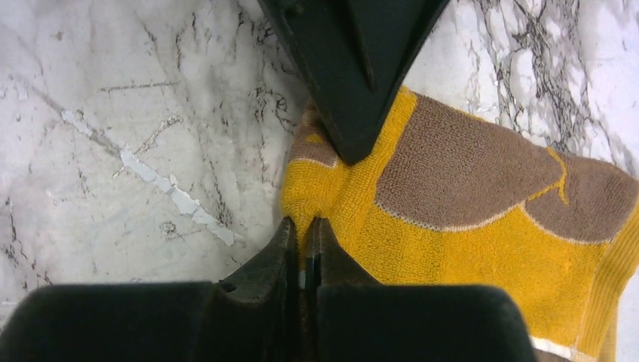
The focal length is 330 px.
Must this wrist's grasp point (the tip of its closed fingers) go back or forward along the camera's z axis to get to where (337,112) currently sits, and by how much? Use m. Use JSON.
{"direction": "back", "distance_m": 0.020}

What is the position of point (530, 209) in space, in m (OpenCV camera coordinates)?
(0.116, 0.015, 0.181)

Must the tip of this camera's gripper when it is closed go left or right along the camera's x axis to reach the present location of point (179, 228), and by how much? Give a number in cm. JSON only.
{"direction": "left", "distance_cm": 5.7}

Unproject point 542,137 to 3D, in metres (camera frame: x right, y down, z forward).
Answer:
(0.147, -0.030, 0.215)

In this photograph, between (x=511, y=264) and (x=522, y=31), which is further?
(x=522, y=31)

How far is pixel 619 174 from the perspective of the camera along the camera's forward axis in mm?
184

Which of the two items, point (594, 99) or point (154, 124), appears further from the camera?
point (594, 99)

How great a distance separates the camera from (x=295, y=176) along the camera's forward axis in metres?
0.146

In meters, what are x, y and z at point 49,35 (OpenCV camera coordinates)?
(-0.116, -0.063, 0.137)

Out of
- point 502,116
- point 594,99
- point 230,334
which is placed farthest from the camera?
point 594,99

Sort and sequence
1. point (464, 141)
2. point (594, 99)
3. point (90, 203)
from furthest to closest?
point (594, 99) → point (464, 141) → point (90, 203)

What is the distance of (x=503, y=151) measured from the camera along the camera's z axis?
0.569ft

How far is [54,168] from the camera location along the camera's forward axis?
13.4cm

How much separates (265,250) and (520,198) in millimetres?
149

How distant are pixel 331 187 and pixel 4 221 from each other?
132mm

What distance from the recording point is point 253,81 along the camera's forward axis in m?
0.161

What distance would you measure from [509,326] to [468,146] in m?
0.153

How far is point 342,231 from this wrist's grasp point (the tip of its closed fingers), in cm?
1.7

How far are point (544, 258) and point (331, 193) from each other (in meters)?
0.132

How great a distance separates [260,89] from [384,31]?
0.234ft

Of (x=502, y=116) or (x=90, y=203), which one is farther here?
(x=502, y=116)

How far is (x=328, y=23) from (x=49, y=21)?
124 mm

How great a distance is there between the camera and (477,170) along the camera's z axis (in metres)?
0.171

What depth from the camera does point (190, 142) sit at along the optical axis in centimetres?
15.0

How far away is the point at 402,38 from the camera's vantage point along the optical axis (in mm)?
119

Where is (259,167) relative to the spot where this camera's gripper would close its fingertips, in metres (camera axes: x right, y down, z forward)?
(-0.023, -0.026, 0.010)

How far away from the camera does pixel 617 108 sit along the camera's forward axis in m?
0.239
